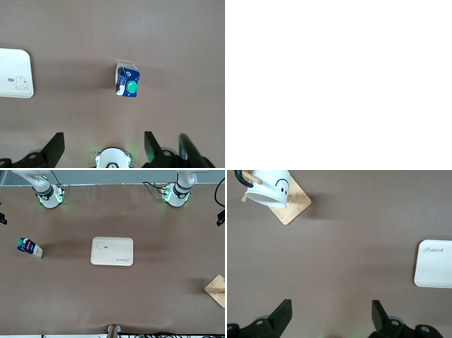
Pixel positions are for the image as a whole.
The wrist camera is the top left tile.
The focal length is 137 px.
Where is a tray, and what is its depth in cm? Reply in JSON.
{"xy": [16, 72], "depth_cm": 59.4}
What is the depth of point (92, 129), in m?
0.682
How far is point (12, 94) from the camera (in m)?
0.627
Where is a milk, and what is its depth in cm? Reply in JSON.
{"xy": [127, 80], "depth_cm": 40.9}
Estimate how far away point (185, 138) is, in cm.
12.8
